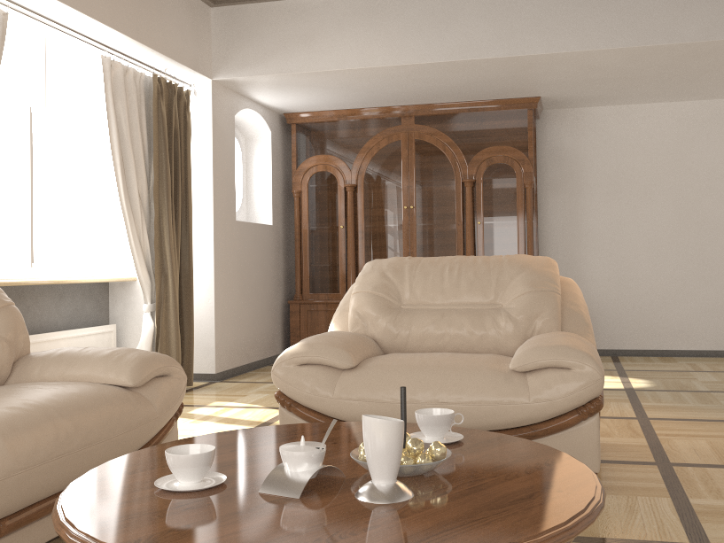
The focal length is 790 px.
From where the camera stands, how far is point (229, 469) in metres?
1.81

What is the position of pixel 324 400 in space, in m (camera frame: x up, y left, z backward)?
(-0.51, 0.15, -3.10)

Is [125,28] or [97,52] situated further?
[97,52]

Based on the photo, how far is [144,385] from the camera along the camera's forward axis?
2.82 metres

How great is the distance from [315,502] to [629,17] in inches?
183

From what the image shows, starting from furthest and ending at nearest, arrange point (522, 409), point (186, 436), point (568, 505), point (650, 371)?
1. point (650, 371)
2. point (186, 436)
3. point (522, 409)
4. point (568, 505)

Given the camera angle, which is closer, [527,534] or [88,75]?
[527,534]

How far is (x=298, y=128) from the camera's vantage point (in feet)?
24.1

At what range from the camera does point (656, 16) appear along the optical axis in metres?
5.16

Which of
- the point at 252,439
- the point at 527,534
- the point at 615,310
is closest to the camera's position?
the point at 527,534

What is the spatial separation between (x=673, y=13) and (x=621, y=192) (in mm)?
2251

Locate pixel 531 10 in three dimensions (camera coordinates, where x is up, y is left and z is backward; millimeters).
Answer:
(1809, -1171, -5369)

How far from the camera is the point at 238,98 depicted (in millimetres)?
6475

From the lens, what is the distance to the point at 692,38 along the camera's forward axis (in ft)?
16.7

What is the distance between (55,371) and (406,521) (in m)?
1.82

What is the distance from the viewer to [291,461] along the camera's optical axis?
1.63 m

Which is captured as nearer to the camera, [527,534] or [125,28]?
[527,534]

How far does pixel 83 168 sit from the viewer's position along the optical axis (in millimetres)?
6174

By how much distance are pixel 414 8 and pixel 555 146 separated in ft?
7.65

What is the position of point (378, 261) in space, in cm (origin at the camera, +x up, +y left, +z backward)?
(5, -8, -388)

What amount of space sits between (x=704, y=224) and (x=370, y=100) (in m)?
3.18

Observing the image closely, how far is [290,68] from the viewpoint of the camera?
19.1ft

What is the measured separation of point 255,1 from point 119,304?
2.56 metres
